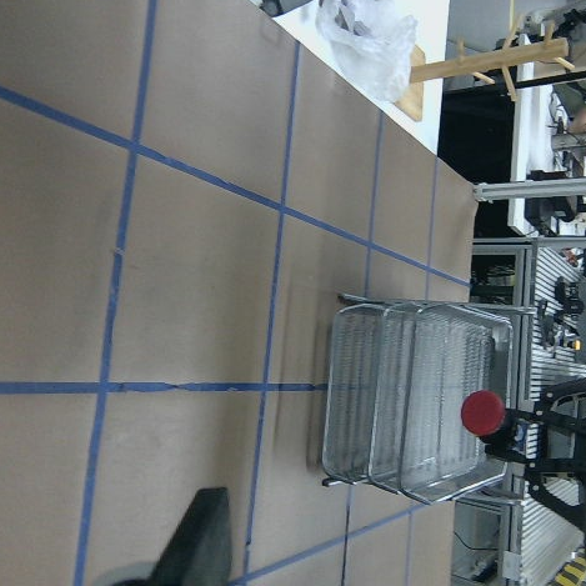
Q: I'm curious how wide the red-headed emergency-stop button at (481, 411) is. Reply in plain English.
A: To fit around the red-headed emergency-stop button at (481, 411), the fingers should spread 4.6 centimeters.
